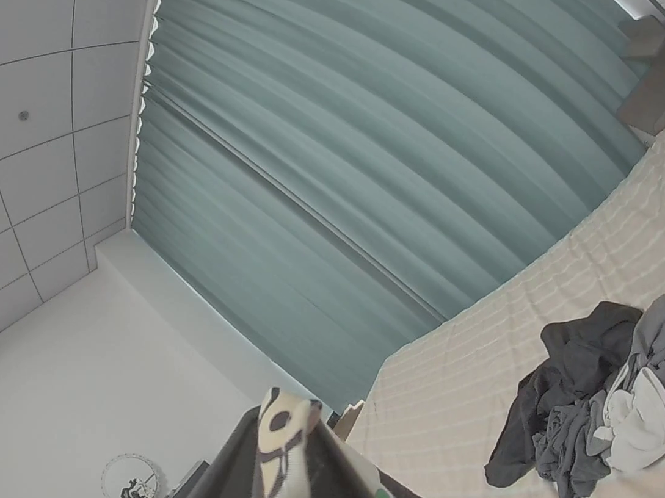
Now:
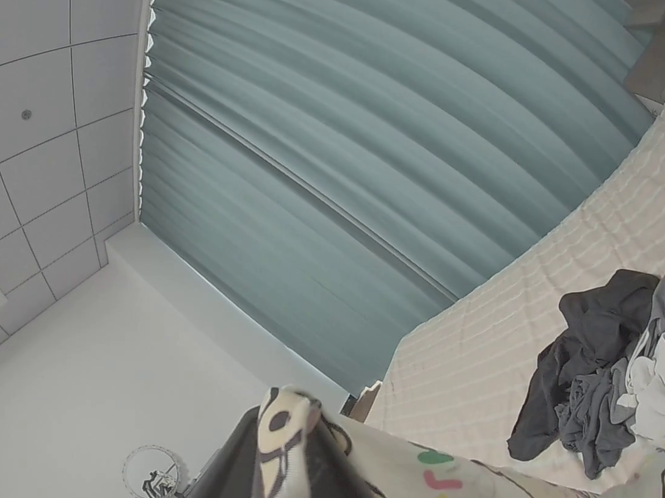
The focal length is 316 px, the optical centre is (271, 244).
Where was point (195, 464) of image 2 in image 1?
[175, 474]
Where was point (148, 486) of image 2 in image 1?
[126, 494]
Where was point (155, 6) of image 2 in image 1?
[158, 15]
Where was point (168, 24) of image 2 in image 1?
[169, 34]
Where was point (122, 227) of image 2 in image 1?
[113, 233]
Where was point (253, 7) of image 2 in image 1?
[254, 22]
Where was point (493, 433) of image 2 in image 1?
[471, 459]
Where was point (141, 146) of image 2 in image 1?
[136, 153]
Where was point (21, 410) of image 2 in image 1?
[2, 411]
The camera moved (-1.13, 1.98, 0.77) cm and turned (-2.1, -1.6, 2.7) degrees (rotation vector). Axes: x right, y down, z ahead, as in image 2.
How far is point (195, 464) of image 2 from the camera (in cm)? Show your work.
Same point in image 1: (175, 474)
Lens distortion: too large to triangulate
Depth ≈ 237.7 cm
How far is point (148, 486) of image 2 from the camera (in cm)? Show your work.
Same point in image 1: (126, 494)
Lens distortion: too large to triangulate
Depth ≈ 214.3 cm
